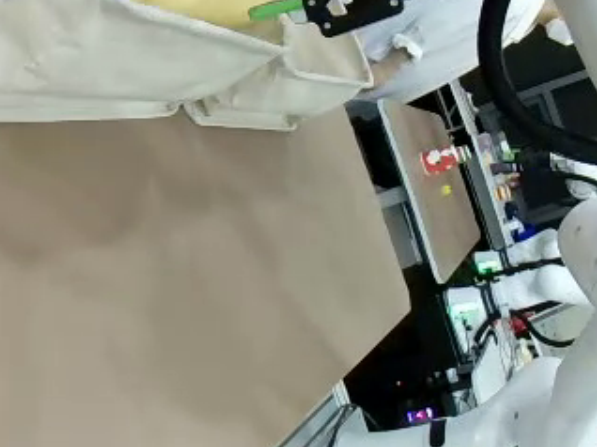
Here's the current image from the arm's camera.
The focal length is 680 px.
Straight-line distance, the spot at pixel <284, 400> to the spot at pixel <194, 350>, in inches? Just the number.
5.8
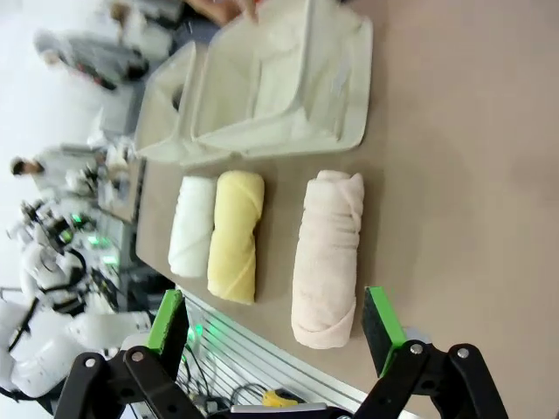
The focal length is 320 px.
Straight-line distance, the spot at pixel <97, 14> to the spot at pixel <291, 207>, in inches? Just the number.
197.2
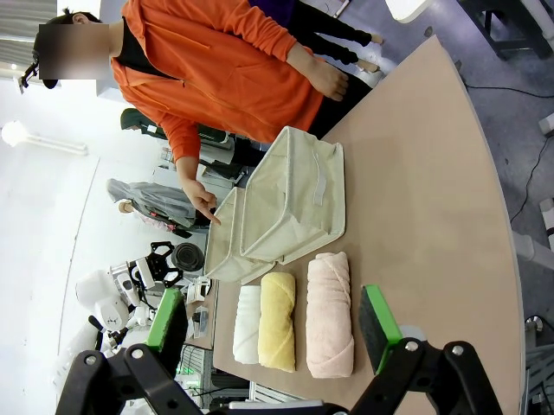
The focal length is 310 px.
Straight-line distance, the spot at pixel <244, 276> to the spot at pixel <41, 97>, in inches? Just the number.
206.2
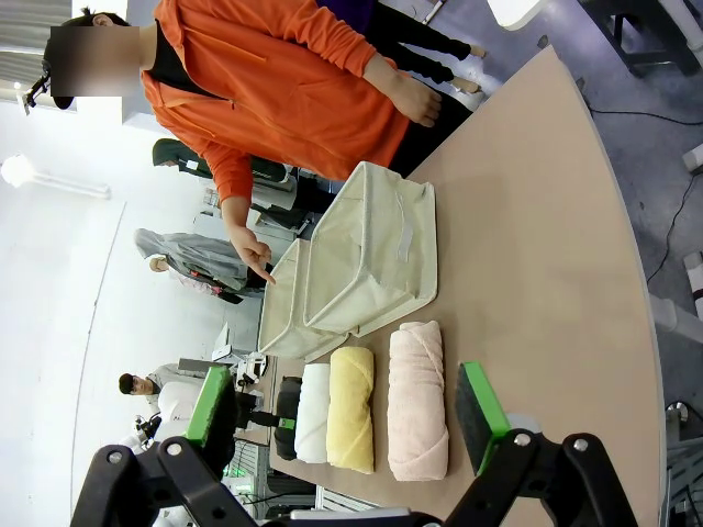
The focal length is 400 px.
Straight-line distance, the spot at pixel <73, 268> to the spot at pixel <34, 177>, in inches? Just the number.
61.4
